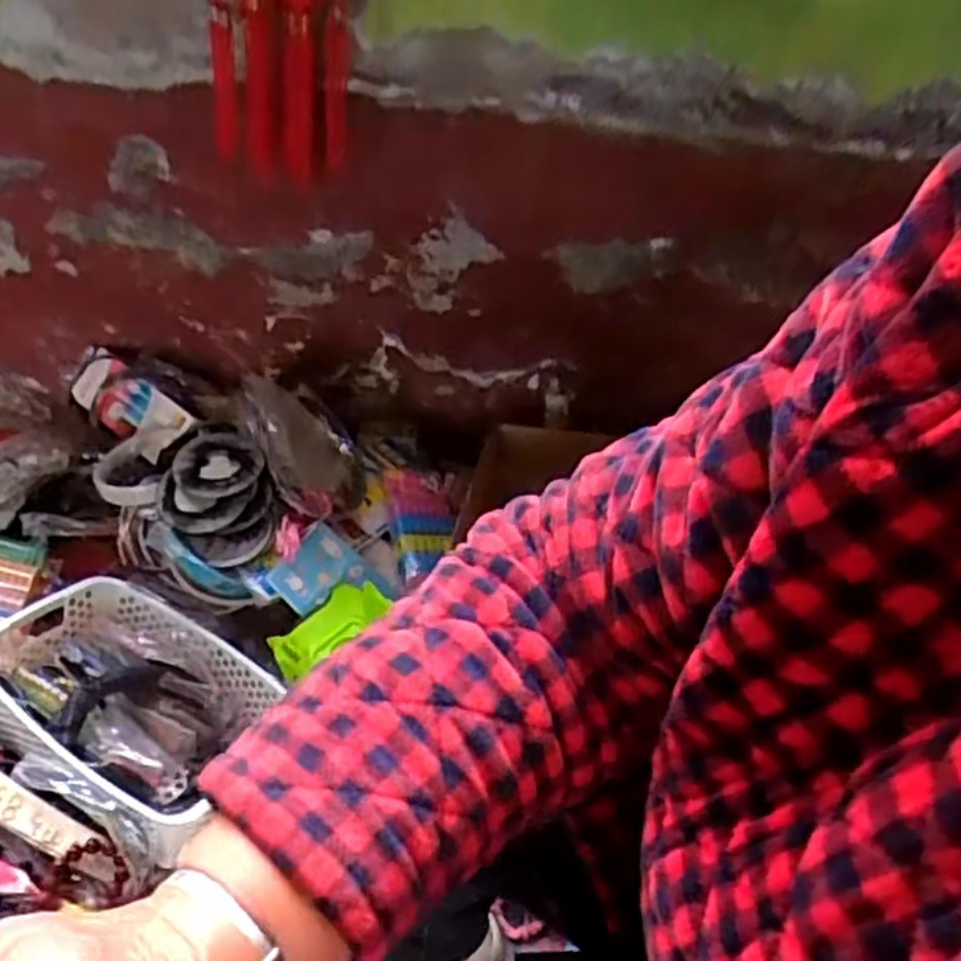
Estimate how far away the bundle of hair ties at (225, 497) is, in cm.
92.9
